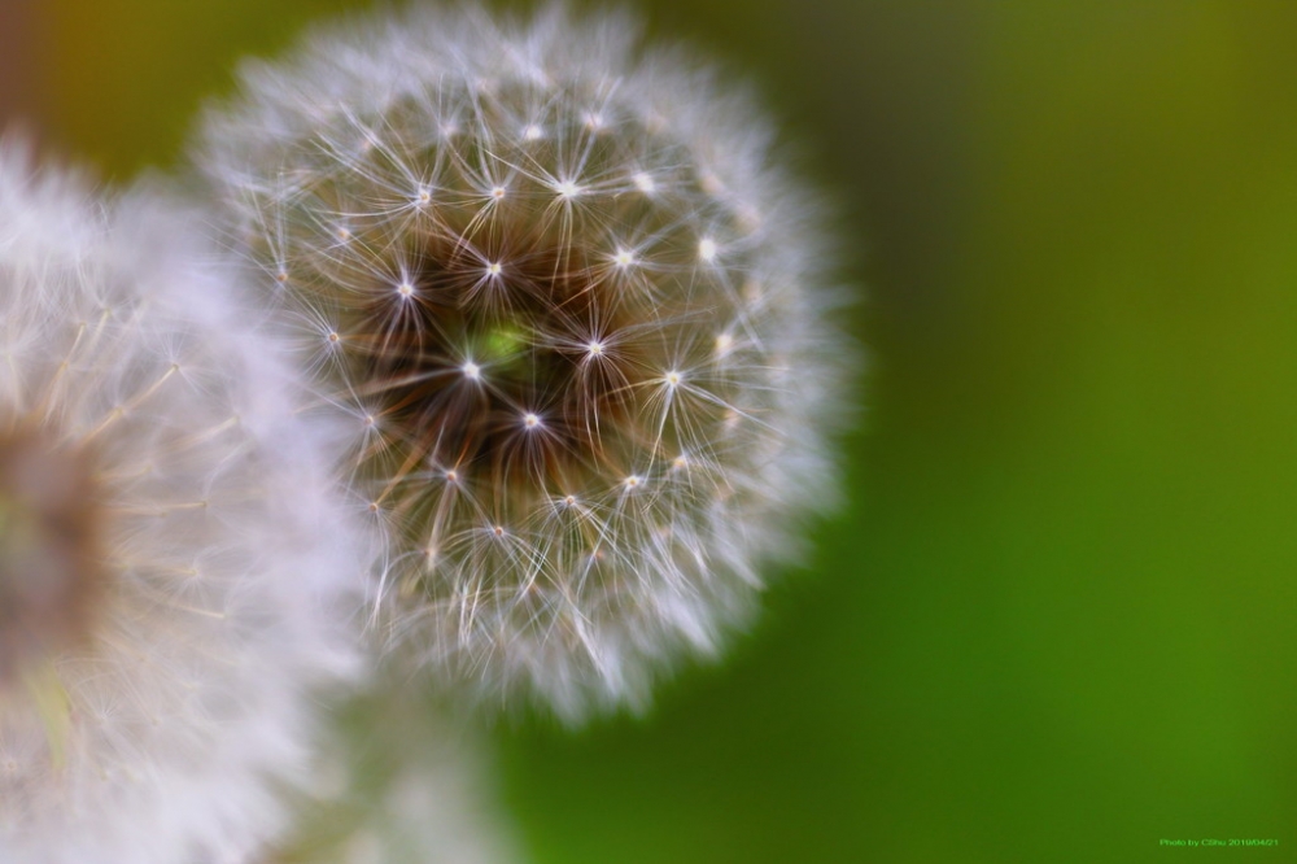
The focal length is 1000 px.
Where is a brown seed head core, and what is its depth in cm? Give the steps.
Pixel: (498, 369)
Edge pixels: (384, 299), (602, 439)
Apparent size = sqrt((602 - 384)^2 + (439 - 299)^2) = 259 px
Physical size ≈ 1.4 cm
Distance = focal length * physical size / apparent size = 1000 * 1.4 / 259 = 5.4 cm
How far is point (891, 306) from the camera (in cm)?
7.0
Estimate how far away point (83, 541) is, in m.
0.052
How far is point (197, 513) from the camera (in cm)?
5.2
